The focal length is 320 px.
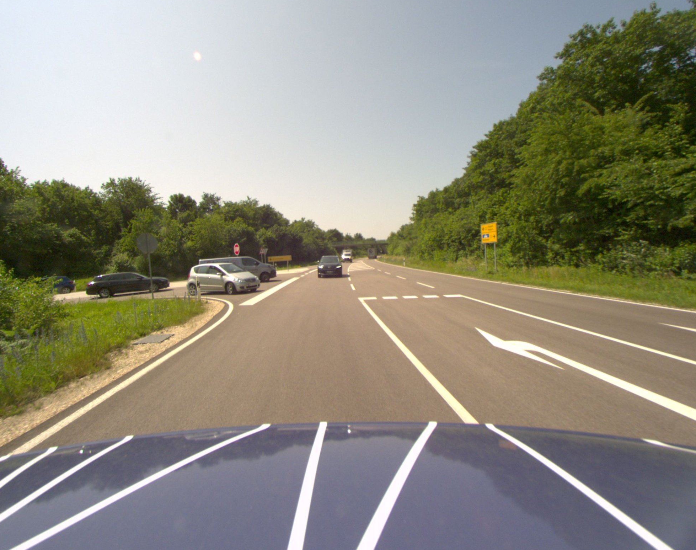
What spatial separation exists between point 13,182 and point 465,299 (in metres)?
44.0

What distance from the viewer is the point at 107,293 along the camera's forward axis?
61.0 feet

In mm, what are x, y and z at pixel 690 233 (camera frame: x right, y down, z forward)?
(15222, -1927, 15723)

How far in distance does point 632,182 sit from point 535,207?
15.2 ft

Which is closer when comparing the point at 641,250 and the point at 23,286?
the point at 23,286

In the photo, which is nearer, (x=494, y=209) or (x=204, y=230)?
(x=494, y=209)

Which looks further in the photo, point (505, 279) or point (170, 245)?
point (170, 245)

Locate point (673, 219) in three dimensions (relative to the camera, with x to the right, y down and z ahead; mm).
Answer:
(14387, -2522, 15545)

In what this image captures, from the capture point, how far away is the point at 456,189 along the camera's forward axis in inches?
2494

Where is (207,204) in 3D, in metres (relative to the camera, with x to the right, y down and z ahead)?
(-30.02, -14.97, 65.79)

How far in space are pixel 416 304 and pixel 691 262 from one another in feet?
37.6

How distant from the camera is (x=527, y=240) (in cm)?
2342

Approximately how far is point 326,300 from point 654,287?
451 inches

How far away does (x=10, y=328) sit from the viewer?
7450 mm

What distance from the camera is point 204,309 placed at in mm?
11880

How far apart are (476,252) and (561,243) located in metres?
9.06

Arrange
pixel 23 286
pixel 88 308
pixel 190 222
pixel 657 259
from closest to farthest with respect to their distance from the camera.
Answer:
pixel 23 286, pixel 88 308, pixel 657 259, pixel 190 222

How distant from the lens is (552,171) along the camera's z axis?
17.8 metres

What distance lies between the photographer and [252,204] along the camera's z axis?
66.0m

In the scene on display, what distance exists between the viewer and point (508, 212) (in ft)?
84.1

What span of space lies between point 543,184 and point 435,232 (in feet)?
65.2

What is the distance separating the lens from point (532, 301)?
11.0m

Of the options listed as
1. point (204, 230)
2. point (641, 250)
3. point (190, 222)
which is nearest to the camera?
point (641, 250)
